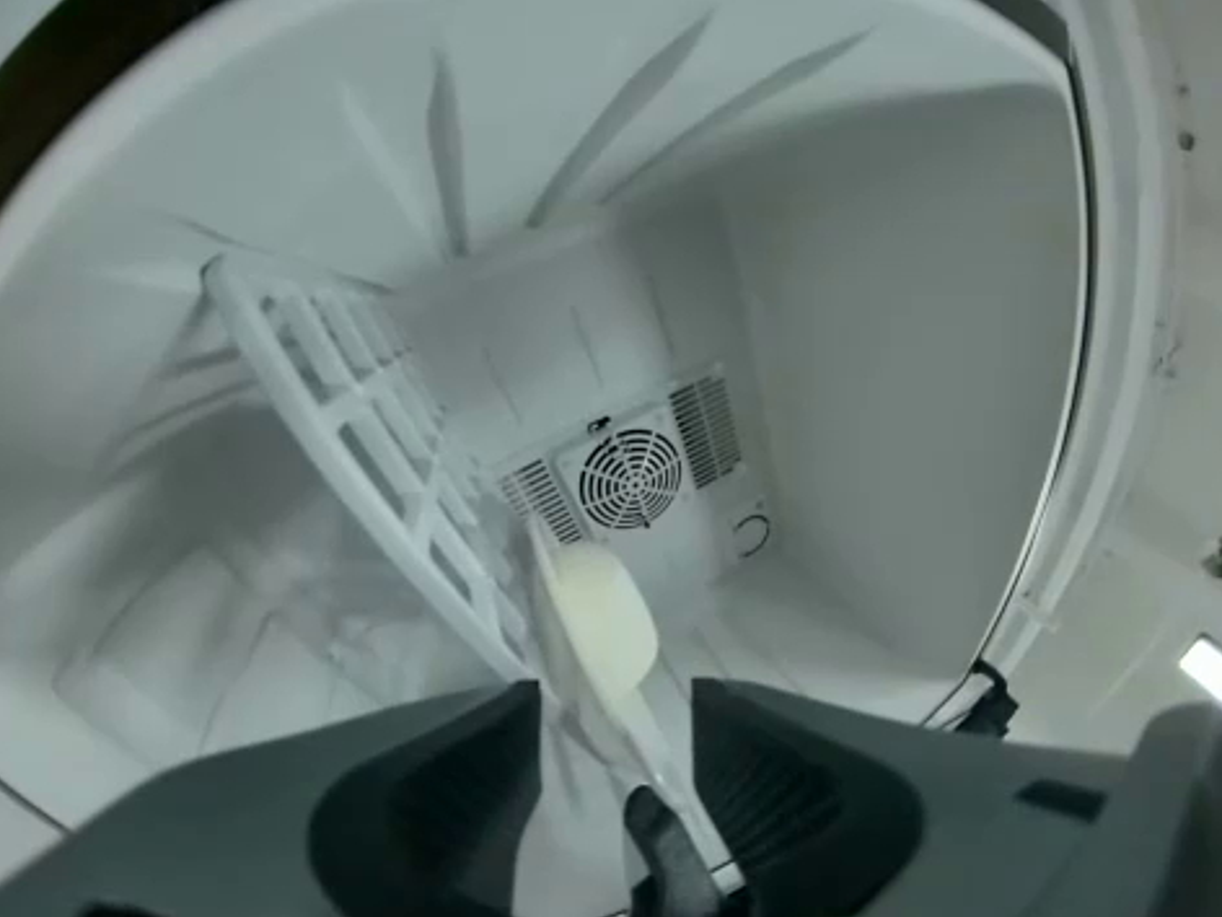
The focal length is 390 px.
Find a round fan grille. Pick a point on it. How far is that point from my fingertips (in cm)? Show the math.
Where the fingertips would meet: at (657, 667), depth ≈ 11.0 cm
Round fan grille: at (627, 480), depth ≈ 28.2 cm
Forward = object depth - fingertip depth = 28.2 - 11.0 = 17.2 cm
Right of the fingertips ≈ -1.0 cm
Down from the fingertips ≈ -5.9 cm
Straight-line distance = √(forward² + right² + down²) = √(17.2² + (-1.0)² + (-5.9)²) = 18.2 cm
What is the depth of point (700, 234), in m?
0.229
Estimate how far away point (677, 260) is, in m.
0.233
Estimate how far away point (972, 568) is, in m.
0.190
